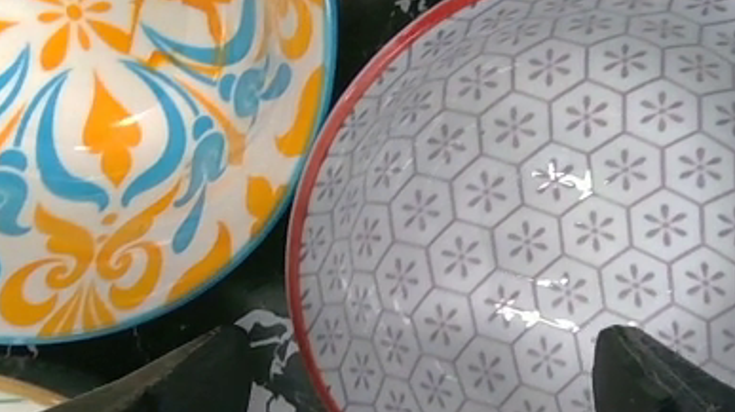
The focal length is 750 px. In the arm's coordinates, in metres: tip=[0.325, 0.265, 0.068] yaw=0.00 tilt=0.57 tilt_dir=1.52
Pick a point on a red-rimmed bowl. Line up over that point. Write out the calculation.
Red-rimmed bowl: pixel (585, 240)
Going straight down, the gripper lands at: (420, 280)
Gap right in the image ≈ 0.041 m
Gap up in the image ≈ 0.008 m
Image right, in the arm's axes = (cos(yaw), sin(yaw)) = (cos(0.00), sin(0.00)) = (1.000, 0.000)
Image up, in the arm's axes = (-sin(yaw), cos(yaw)) = (0.000, 1.000)
Move = gap right * image right + gap up * image up = 0.041 * (1.000, 0.000) + 0.008 * (0.000, 1.000) = (0.041, 0.008) m
Target = tip + move = (0.325, 0.265) + (0.041, 0.008) = (0.366, 0.273) m
Distance to move = sqrt(0.041^2 + 0.008^2) = 0.042 m
Already lined up (within 0.02 m)? 0.042 >= 0.02, so no
